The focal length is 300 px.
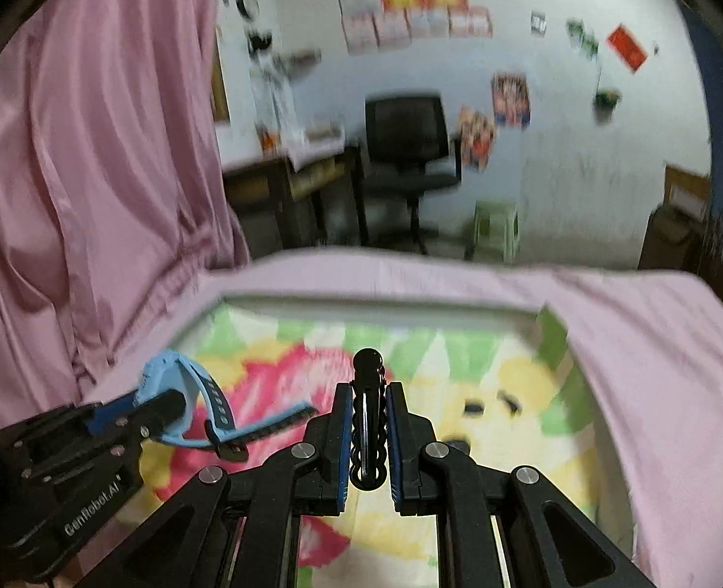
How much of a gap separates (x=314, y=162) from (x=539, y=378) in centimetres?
116.0

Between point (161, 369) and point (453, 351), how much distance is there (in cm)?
22.9

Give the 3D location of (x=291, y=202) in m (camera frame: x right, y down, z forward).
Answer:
(-0.212, -0.280, 0.868)

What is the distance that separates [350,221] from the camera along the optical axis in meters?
2.041

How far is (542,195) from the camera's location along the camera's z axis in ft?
5.525

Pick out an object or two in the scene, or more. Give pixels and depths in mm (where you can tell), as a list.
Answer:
- shallow white-rimmed tray [362, 299]: 294 mm
- pink sheet [655, 357]
- black hair clip [368, 416]: 100 mm
- green stool [496, 225]: 1607 mm

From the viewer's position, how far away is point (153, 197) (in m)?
0.617

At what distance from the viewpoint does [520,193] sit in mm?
1722

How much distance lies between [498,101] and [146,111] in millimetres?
1841

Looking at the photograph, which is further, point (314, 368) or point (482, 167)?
point (482, 167)

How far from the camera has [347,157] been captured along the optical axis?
1476mm

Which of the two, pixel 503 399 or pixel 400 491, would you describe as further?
pixel 503 399

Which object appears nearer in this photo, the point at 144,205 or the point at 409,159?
the point at 144,205

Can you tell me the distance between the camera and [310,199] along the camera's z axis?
6.287ft

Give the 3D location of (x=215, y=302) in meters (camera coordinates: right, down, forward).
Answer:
(-0.159, 0.007, 0.300)

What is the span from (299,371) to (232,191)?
0.817 meters

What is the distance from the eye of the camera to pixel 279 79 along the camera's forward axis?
1.465 metres

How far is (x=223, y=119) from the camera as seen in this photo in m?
1.048
